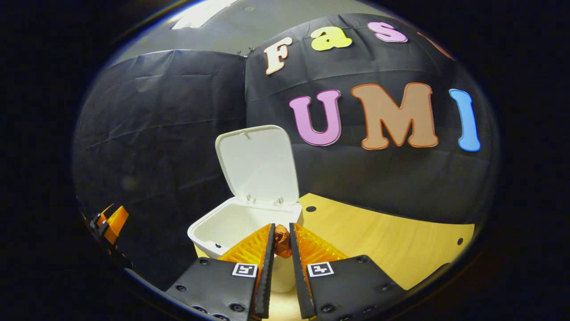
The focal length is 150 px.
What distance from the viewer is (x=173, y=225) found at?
0.893 m

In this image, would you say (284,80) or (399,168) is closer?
(399,168)

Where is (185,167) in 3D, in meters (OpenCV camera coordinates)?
(-0.756, -0.069, 1.000)

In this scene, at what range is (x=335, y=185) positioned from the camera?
0.766m

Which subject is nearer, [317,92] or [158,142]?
[317,92]

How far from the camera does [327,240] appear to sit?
1.613 ft

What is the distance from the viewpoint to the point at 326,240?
49.4cm

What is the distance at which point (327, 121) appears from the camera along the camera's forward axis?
666 mm

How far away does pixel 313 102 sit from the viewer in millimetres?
666

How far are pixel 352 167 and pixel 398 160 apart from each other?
24.7 centimetres

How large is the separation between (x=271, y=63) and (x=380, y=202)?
3.609 feet

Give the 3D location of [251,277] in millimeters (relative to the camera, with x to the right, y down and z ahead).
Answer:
(-15, 65, 61)

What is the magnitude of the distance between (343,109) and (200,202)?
1351 millimetres

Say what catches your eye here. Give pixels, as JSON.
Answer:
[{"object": "bin", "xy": [222, 228]}]

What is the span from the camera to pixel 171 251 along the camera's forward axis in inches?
31.98

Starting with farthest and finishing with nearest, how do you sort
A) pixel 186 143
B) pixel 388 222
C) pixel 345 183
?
pixel 186 143
pixel 345 183
pixel 388 222

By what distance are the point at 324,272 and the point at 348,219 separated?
0.621 meters

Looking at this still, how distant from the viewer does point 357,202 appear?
70.7cm
